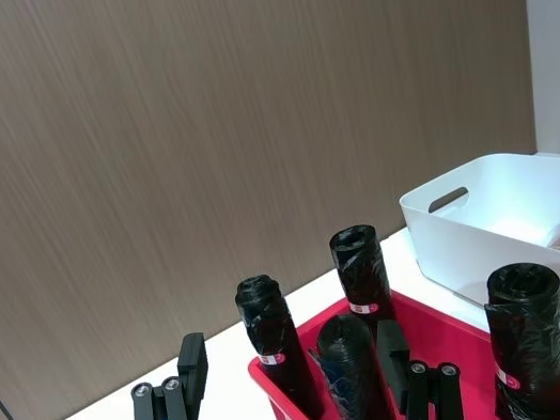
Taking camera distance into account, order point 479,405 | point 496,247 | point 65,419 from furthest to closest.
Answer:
point 65,419, point 496,247, point 479,405

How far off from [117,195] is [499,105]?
699 mm

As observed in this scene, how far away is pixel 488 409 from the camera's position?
37.2cm

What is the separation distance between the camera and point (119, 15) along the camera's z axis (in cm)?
47.0

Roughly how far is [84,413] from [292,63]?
53.3 centimetres

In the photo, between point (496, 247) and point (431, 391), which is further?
point (496, 247)

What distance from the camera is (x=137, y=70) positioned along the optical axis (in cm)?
49.0

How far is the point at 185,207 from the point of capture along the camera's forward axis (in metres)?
0.551

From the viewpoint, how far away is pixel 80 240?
498 millimetres

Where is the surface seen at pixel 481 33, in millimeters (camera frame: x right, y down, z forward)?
(355, -311, 735)

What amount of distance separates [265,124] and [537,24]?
574mm

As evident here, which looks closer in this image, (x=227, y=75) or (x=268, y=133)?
(x=227, y=75)

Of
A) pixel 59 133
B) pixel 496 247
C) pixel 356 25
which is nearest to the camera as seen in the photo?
pixel 496 247

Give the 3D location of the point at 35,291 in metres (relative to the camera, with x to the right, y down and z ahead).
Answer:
(-0.285, 0.095, 0.486)

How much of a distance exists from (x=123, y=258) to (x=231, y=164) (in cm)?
18.4

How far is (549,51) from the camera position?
0.769 metres

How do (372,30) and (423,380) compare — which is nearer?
(423,380)

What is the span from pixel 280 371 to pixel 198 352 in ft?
0.762

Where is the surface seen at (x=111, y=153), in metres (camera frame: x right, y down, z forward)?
(-0.200, -0.067, 0.496)

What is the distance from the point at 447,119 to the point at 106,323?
0.631 meters

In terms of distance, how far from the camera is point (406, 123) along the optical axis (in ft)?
2.283

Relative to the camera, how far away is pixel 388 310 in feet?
1.388

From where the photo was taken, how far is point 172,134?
0.524 metres
